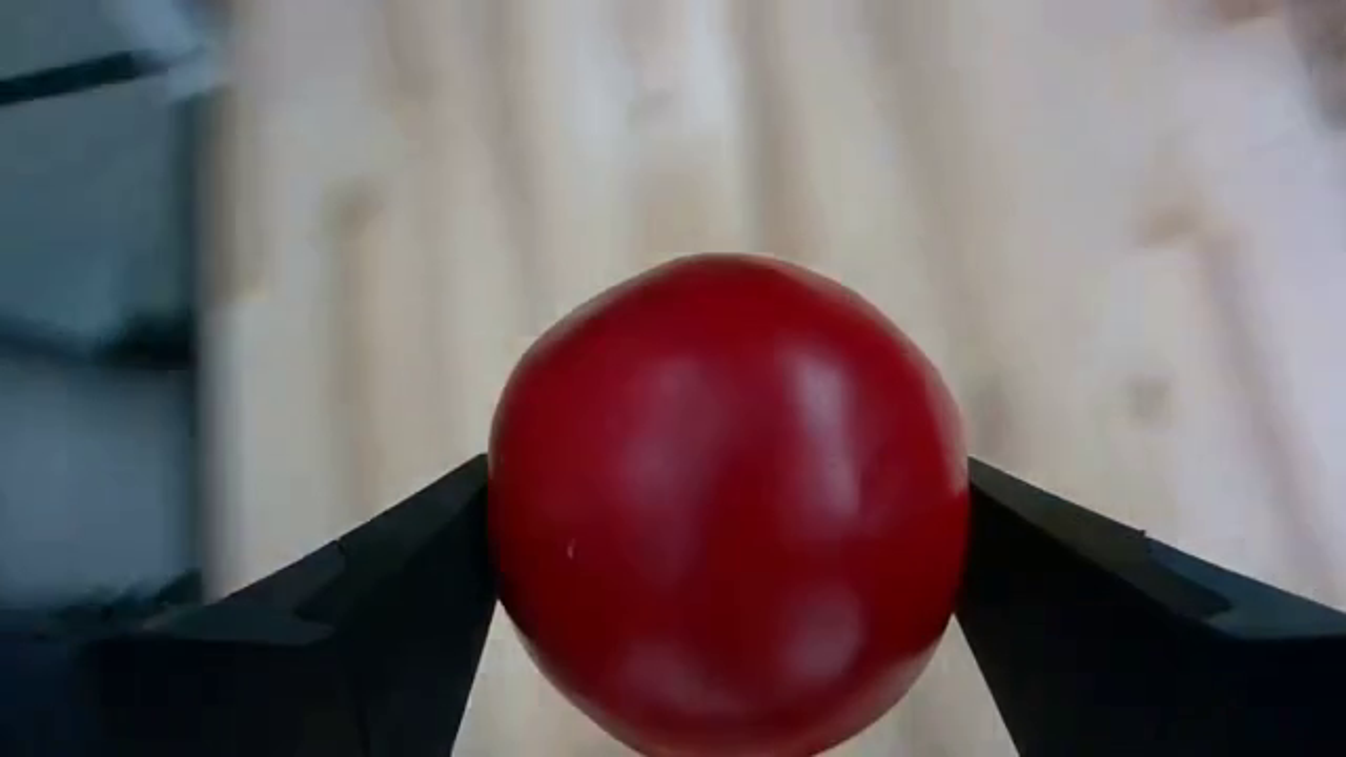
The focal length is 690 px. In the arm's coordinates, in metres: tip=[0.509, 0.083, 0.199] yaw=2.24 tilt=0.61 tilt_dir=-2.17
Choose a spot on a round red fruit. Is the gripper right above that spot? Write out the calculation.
Round red fruit: pixel (724, 505)
Going straight down, the gripper lands at: (735, 489)
Gap right in the image: about 0.003 m
Gap up in the image: about -0.004 m
Image right, in the arm's axes = (cos(yaw), sin(yaw)) = (cos(2.24), sin(2.24)) = (-0.620, 0.784)
Image up, in the arm's axes = (-sin(yaw), cos(yaw)) = (-0.784, -0.620)
Move = gap right * image right + gap up * image up = 0.003 * (-0.620, 0.784) + (-0.004) * (-0.784, -0.620) = (0.001, 0.005) m
Target = tip + move = (0.509, 0.083) + (0.001, 0.005) = (0.510, 0.088) m
Length of the move = sqrt(0.001^2 + 0.005^2) = 0.005 m
Lined up (within 0.02 m)? 0.005 < 0.02, so yes
